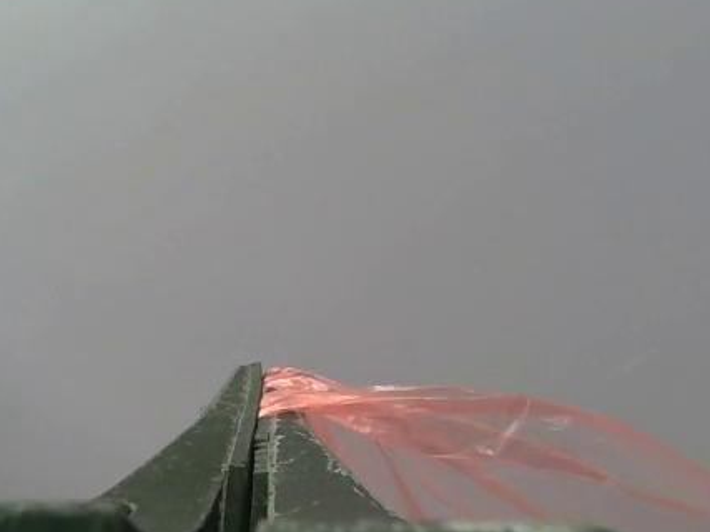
how far pixel (x=517, y=203) from pixel (x=147, y=426)
A: 0.33 m
B: 0.17 m
=> A
Which is the closer of the two, pixel (x=639, y=426) or pixel (x=153, y=82)?
A: pixel (x=639, y=426)
B: pixel (x=153, y=82)
=> A
Looking at this photo, what's the depth of pixel (x=517, y=203)?
A: 0.47 m
B: 1.84 m
C: 3.65 m
D: 0.93 m
=> A
At what distance from the camera does pixel (x=235, y=338) appear?
A: 0.27 m
B: 0.08 m
C: 0.14 m
D: 0.50 m
=> D
